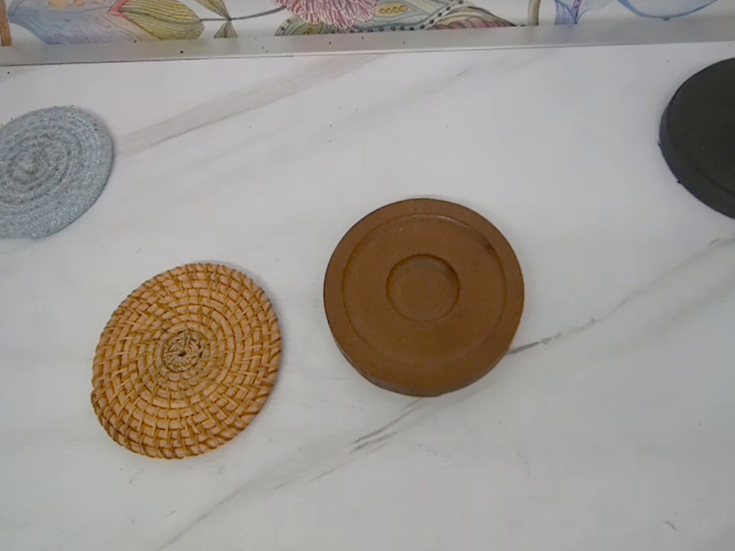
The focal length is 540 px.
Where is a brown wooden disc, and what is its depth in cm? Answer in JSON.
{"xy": [423, 276], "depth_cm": 30.3}
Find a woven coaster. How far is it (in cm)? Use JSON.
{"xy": [34, 180], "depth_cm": 37.2}
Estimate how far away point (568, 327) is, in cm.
28.6
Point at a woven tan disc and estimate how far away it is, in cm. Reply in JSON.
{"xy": [188, 353], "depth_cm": 29.8}
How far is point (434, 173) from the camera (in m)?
0.340
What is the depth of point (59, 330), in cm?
32.0
